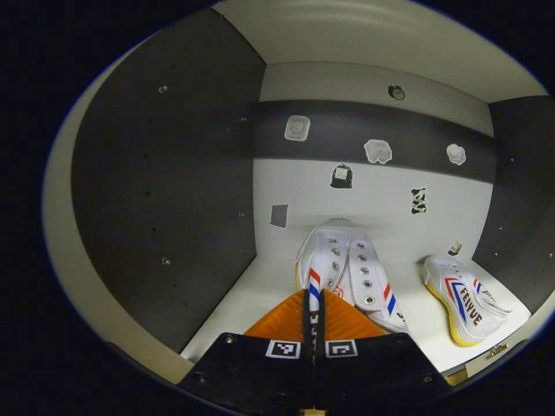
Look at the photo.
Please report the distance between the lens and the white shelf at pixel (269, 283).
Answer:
The camera is 264 millimeters from the white shelf at pixel (269, 283).
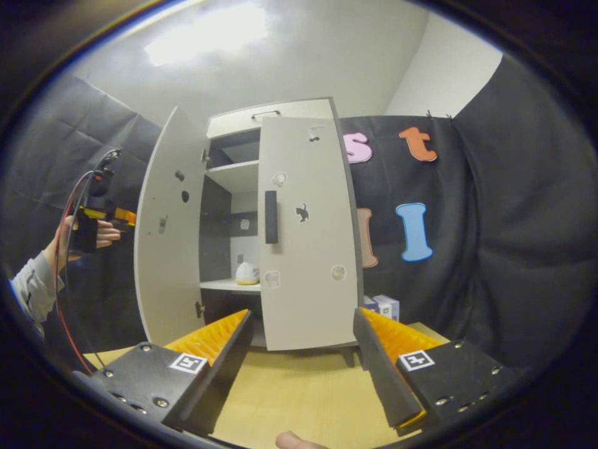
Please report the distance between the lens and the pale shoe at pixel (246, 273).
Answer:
The camera is 604 millimeters from the pale shoe at pixel (246, 273).
